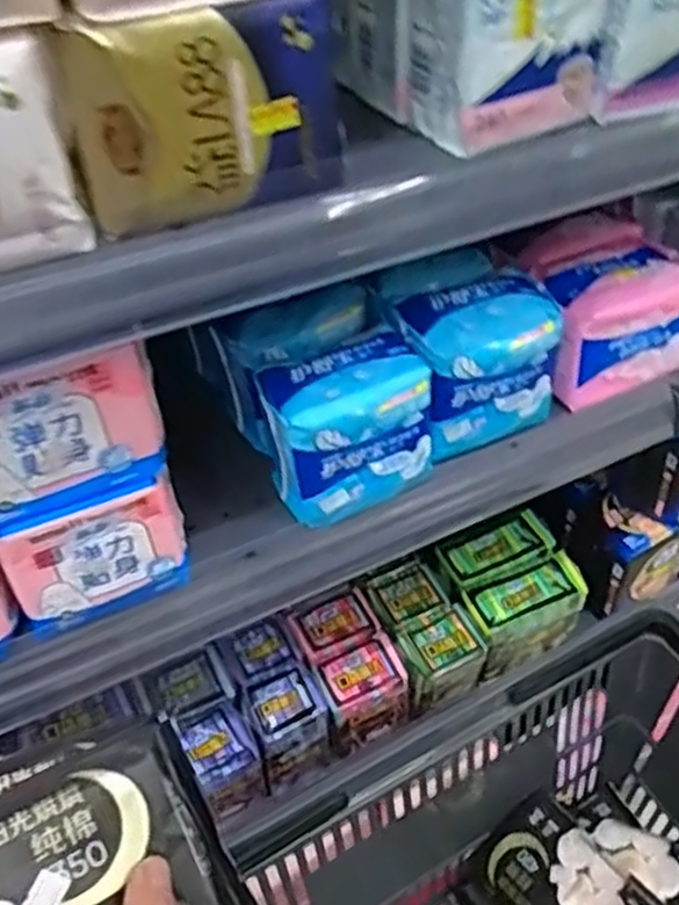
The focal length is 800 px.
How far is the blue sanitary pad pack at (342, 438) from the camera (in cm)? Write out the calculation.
Opposite edges: (268, 432), (431, 372)
Physical size ≈ 11.8 cm
Apparent size = √((431 - 268)² + (432 - 372)²) = 174 px
Depth = focal length · physical size / apparent size = 800 · 11.8 / 174 = 54.3 cm
